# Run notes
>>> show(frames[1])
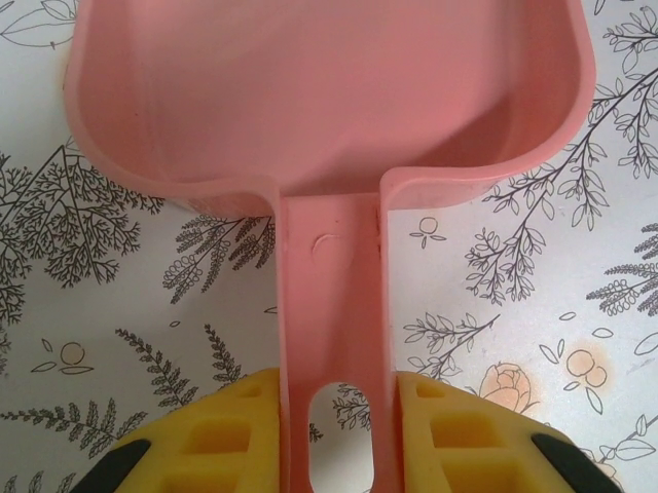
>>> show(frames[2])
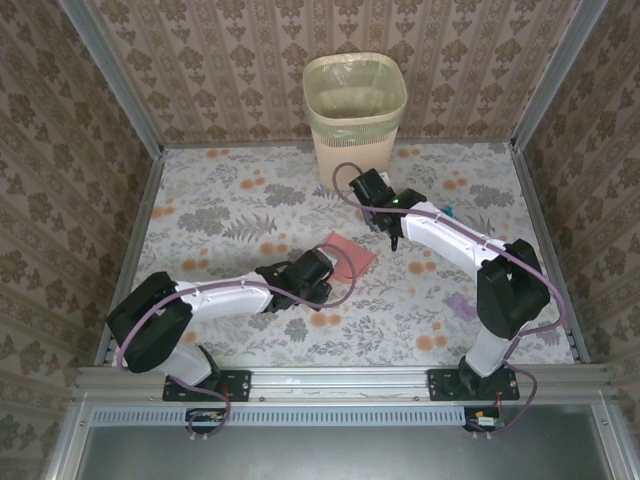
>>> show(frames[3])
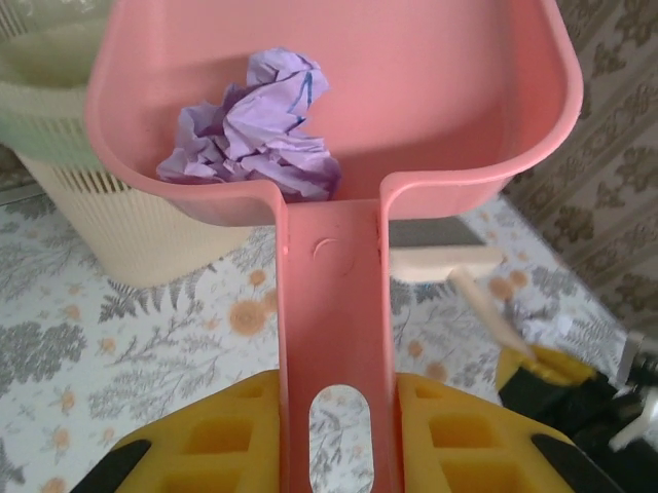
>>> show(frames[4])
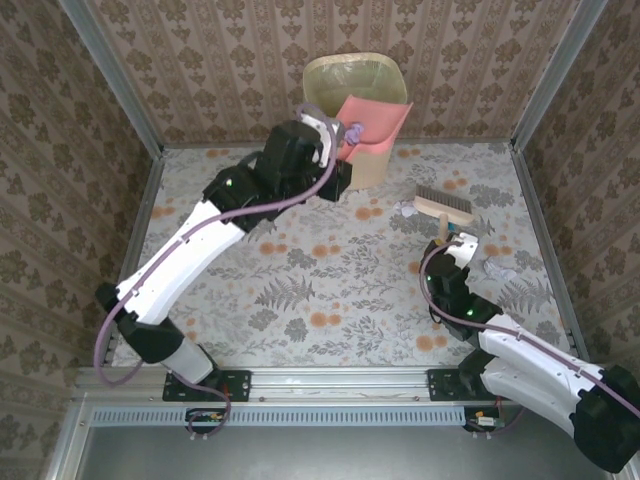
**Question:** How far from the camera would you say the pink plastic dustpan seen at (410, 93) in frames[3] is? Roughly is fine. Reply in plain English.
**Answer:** Close to 14 centimetres.

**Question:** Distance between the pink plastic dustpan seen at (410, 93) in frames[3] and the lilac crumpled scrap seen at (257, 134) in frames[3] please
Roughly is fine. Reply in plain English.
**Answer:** Estimated: 6 centimetres.

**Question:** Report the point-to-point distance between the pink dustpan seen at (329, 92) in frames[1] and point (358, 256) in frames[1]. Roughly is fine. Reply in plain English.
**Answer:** Roughly 7 centimetres.

